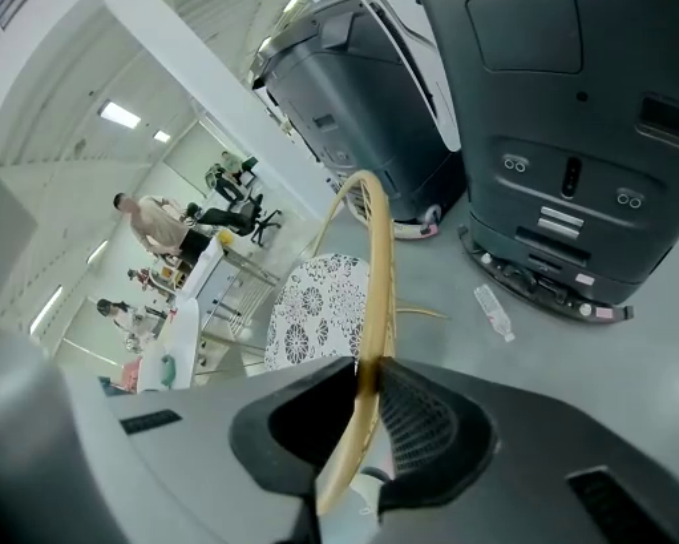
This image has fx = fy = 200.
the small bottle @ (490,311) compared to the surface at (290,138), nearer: the small bottle @ (490,311)
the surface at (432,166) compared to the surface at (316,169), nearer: the surface at (432,166)
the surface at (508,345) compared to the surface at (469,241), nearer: the surface at (508,345)
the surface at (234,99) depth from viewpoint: 85.6 cm
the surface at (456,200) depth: 93.1 cm
